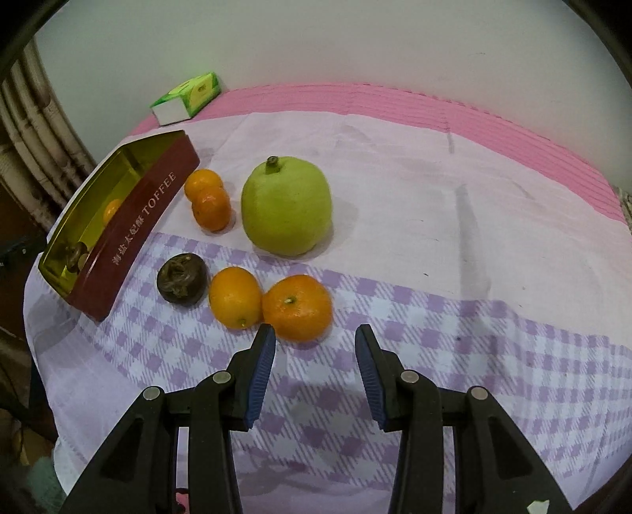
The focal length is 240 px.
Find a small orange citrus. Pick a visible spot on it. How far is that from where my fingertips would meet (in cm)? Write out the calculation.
Where the fingertips would meet: pixel (315, 335), depth ≈ 12.9 cm
Small orange citrus: pixel (297, 306), depth ≈ 12.6 cm
Ahead = object depth - fingertip depth = 12.6 - 12.9 = -0.3 cm
Right of the fingertips ≈ -1.0 cm
Down from the fingertips ≈ -1.7 cm
Total distance = √(ahead² + right² + down²) = √((-0.3)² + (-1.0)² + (-1.7)²) = 2.0 cm
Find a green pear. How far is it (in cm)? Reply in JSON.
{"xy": [286, 197], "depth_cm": 13.7}
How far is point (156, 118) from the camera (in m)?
0.354
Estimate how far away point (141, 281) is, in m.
0.182
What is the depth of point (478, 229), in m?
0.162
